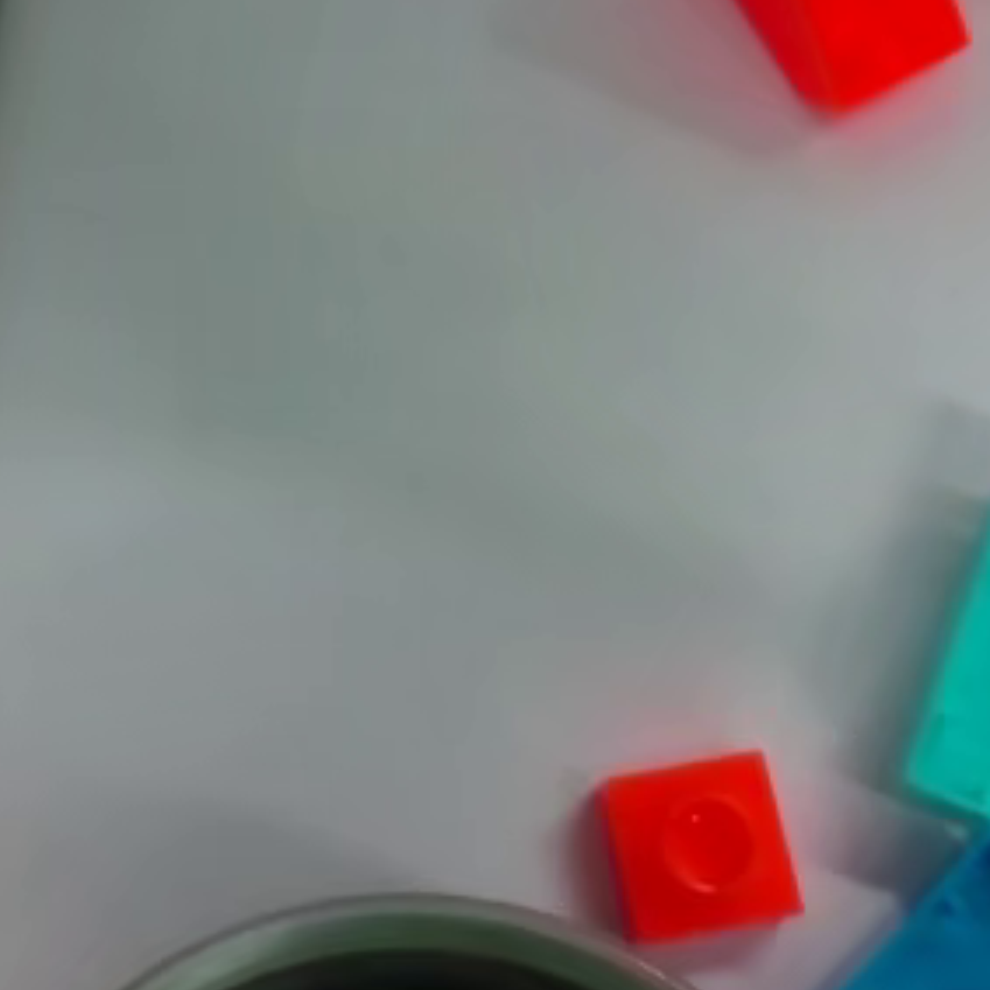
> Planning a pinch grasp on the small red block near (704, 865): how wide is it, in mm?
15 millimetres
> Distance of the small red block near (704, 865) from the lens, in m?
0.20 metres
